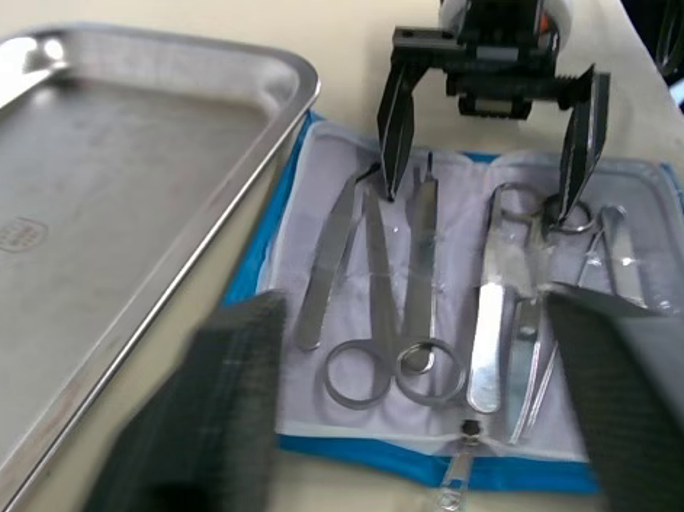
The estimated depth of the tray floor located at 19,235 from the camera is 26 cm.
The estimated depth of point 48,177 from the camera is 29 cm.
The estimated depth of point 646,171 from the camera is 26 cm.
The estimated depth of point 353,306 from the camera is 21 cm.
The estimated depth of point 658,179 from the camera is 26 cm.
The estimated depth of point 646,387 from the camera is 6 cm.
